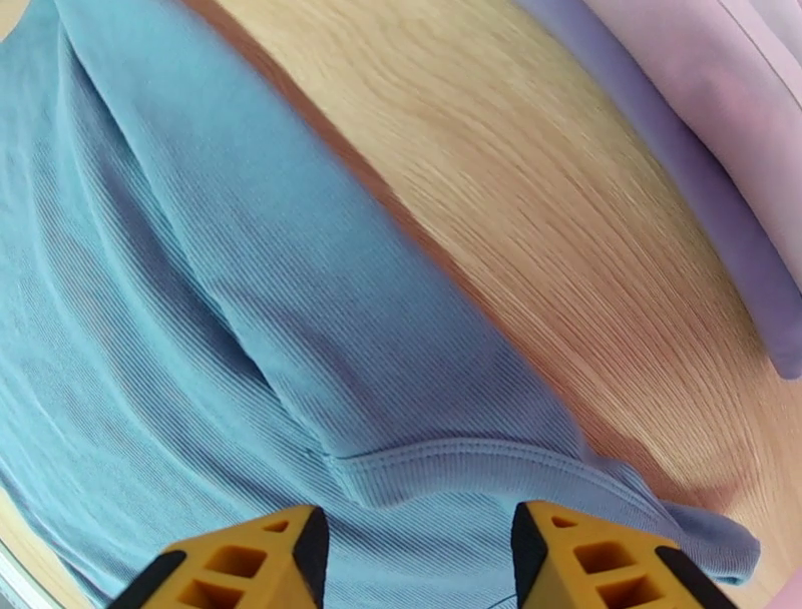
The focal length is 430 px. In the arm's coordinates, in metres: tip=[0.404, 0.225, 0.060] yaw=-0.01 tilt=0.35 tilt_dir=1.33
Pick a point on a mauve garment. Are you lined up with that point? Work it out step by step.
Mauve garment: pixel (764, 281)
Spot straight below the gripper: (412, 456)
Gap right in the image ≈ 0.135 m
Gap up in the image ≈ 0.056 m
Image right, in the arm's axes = (cos(yaw), sin(yaw)) = (cos(-0.01), sin(-0.01)) = (1.000, -0.010)
Image up, in the arm's axes = (-sin(yaw), cos(yaw)) = (0.010, 1.000)
Move = gap right × image right + gap up × image up = 0.135 × (1.000, -0.010) + 0.056 × (0.010, 1.000) = (0.136, 0.055) m
Goal = tip + move = (0.404, 0.225) + (0.136, 0.055) = (0.540, 0.280) m
Length of the move = √(0.136² + 0.055²) = 0.147 m
Lined up (within 0.02 m)? 0.147 ≥ 0.02, so no
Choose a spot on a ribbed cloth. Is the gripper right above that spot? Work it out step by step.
Ribbed cloth: pixel (232, 348)
Spot straight below the gripper: (412, 456)
Gap right in the image ≈ -0.058 m
Gap up in the image ≈ 0.032 m
Image right, in the arm's axes = (cos(yaw), sin(yaw)) = (cos(-0.01), sin(-0.01)) = (1.000, -0.010)
Image up, in the arm's axes = (-sin(yaw), cos(yaw)) = (0.010, 1.000)
Move = gap right × image right + gap up × image up = -0.058 × (1.000, -0.010) + 0.032 × (0.010, 1.000) = (-0.058, 0.033) m
Goal = tip + move = (0.404, 0.225) + (-0.058, 0.033) = (0.346, 0.258) m
Length of the move = √((-0.058)² + 0.033²) = 0.067 m
Lined up (within 0.02 m)? 0.067 ≥ 0.02, so no
